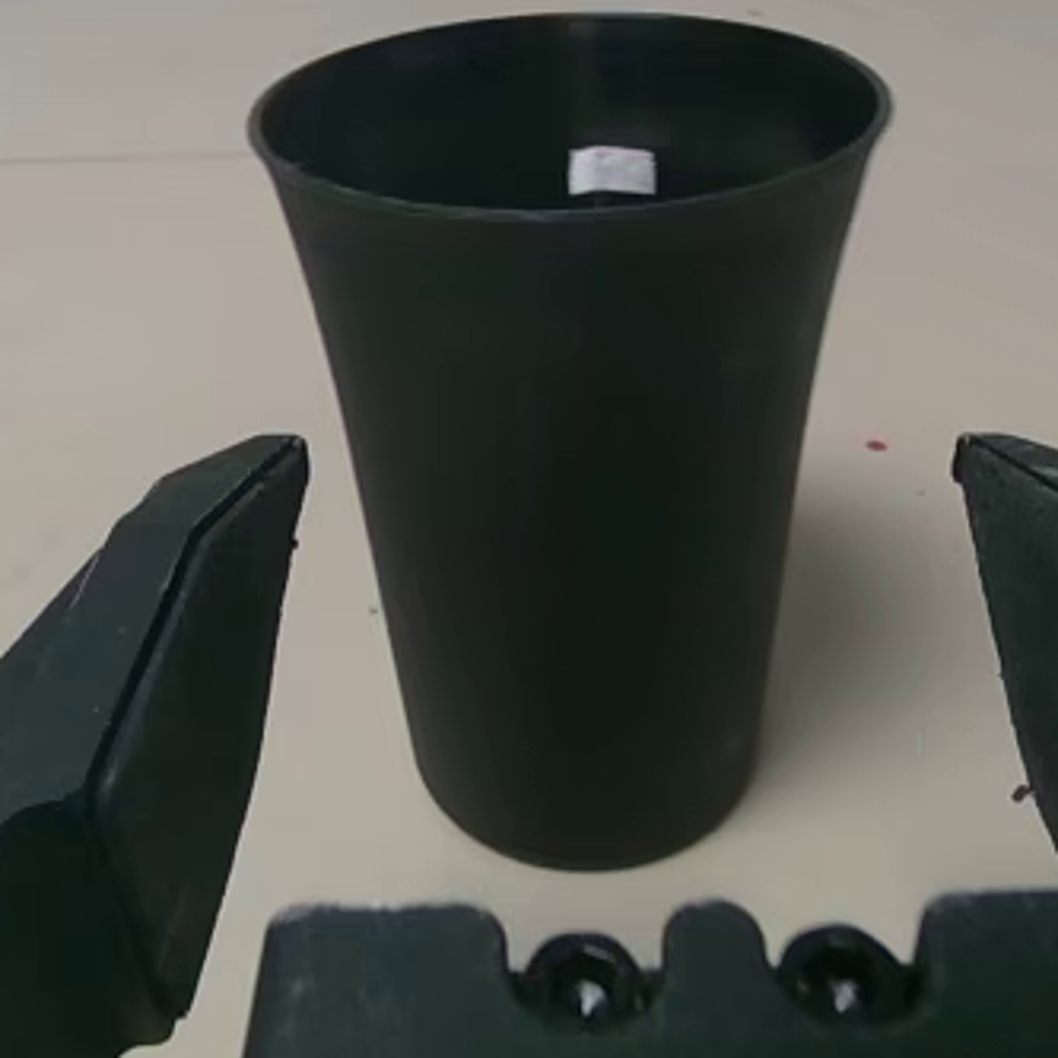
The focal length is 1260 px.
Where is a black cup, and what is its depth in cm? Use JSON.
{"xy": [579, 446], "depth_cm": 14.8}
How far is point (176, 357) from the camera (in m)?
0.353
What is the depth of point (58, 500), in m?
0.294
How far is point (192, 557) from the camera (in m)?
0.100
